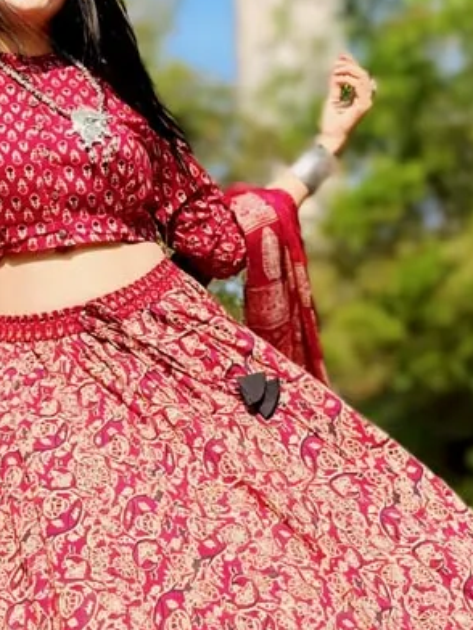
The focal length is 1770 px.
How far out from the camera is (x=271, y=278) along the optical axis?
372 centimetres

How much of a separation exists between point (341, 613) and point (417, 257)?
15983 millimetres

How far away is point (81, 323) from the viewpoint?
3.27m

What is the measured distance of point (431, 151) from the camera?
19.5m

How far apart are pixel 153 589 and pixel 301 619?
0.26 m

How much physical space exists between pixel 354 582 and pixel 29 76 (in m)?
1.15

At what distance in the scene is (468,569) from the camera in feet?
10.5

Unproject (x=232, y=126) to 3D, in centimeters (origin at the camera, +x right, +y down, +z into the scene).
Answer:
(-5, -231, 2201)

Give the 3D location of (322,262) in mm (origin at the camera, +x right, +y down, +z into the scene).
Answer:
(1014, -612, 21045)

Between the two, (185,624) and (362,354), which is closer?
(185,624)

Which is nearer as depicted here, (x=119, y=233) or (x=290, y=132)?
(x=119, y=233)

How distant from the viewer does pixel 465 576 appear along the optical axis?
3.19m

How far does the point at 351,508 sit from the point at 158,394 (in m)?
0.41

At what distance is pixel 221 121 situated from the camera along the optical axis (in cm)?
2189

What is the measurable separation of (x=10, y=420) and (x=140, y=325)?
300 millimetres

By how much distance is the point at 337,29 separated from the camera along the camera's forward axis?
22149mm

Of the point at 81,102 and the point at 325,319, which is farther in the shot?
the point at 325,319

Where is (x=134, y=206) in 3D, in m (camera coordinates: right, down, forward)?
(-0.20, -0.21, 3.41)

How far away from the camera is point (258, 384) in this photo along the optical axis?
3306mm

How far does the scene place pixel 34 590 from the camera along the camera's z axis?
119 inches

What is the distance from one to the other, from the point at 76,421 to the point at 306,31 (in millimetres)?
20309
